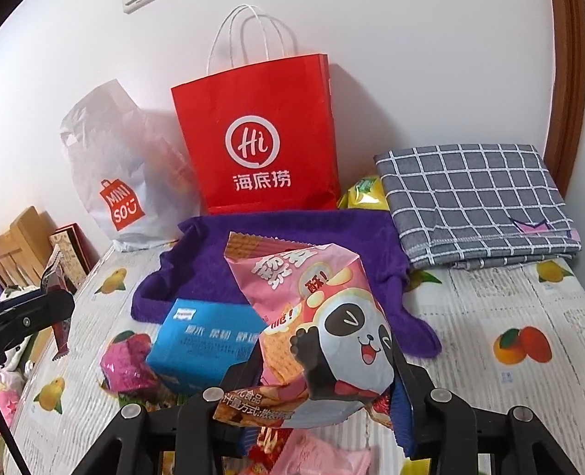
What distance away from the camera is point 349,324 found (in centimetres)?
7.8

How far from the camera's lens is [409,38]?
1.177 feet

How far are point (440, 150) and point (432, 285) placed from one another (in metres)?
0.255

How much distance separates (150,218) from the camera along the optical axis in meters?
0.460

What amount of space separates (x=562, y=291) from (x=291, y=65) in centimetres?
48.2

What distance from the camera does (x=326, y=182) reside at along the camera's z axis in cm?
42.2

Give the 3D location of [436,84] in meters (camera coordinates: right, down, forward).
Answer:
(0.238, -0.278, 0.397)

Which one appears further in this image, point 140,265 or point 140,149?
point 140,265

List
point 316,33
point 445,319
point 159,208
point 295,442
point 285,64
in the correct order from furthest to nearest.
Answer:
point 159,208 > point 316,33 > point 285,64 > point 445,319 > point 295,442

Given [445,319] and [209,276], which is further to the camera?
[209,276]

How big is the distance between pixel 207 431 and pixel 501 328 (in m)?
0.317

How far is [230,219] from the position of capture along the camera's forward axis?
1.555 feet

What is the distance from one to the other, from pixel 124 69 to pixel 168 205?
12.85 inches

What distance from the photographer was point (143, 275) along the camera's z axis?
44.1 cm

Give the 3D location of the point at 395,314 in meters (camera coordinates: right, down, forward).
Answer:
(0.098, 0.073, 0.249)

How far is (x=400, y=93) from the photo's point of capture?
421 millimetres

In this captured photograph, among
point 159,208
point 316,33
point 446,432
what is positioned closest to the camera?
point 446,432

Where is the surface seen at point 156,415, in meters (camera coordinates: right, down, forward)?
(-0.044, 0.052, 0.067)

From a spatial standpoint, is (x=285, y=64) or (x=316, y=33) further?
(x=316, y=33)

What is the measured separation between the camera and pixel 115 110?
362mm

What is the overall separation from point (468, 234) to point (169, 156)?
19.56 inches

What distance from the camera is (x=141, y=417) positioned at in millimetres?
61

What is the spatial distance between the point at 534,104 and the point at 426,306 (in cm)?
47.4
